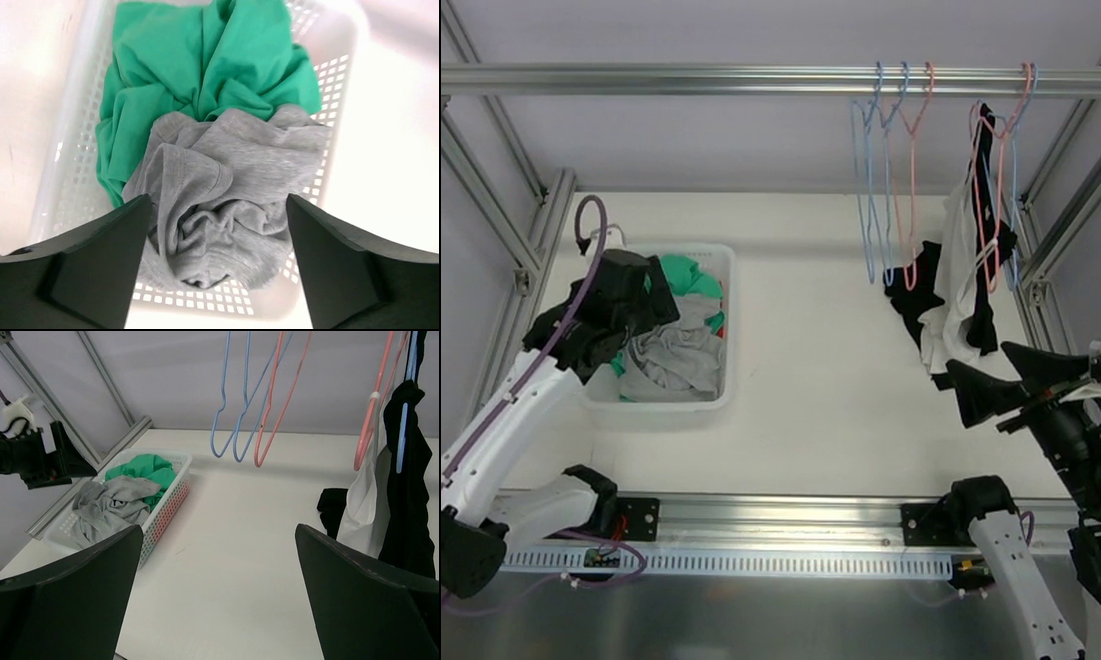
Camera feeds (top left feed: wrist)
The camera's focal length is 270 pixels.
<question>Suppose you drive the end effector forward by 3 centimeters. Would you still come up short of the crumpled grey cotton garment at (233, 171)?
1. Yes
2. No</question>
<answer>1. Yes</answer>
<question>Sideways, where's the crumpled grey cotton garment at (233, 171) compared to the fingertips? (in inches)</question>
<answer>right by 0.4 inches</answer>
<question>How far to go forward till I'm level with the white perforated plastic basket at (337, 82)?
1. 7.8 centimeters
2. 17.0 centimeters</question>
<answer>2. 17.0 centimeters</answer>
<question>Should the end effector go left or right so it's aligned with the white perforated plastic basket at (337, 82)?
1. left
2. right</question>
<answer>2. right</answer>
